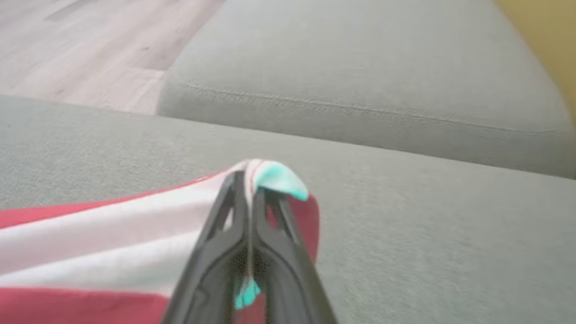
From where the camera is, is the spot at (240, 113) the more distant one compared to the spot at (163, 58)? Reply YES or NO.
NO
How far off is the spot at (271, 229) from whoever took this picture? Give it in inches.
about 3.3 in
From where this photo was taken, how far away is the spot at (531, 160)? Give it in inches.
about 18.7 in
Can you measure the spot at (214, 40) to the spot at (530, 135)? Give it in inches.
about 17.0 in
